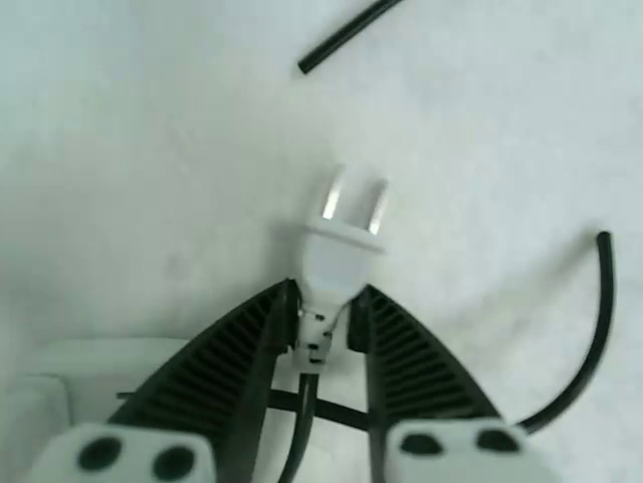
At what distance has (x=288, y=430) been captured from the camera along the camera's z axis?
0.440ft

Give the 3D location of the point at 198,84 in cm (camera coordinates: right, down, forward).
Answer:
(-3.6, -4.3, 12.4)

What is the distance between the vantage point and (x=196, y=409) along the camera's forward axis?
0.280 ft

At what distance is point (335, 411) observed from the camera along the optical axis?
0.13 metres

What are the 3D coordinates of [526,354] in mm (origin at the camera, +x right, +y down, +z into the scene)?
(55, 32, 128)

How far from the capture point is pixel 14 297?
134 millimetres

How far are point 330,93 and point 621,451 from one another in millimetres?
130

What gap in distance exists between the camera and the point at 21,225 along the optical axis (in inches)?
5.15

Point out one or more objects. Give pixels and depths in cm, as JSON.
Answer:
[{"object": "prongs", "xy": [379, 209], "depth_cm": 12.5}]

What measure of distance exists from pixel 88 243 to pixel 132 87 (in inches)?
1.79

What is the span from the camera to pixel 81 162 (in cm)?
12.8

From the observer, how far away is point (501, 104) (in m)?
0.12

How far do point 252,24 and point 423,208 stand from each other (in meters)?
0.07

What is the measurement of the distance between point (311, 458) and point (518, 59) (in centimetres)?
12.5

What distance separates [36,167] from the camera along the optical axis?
0.13m
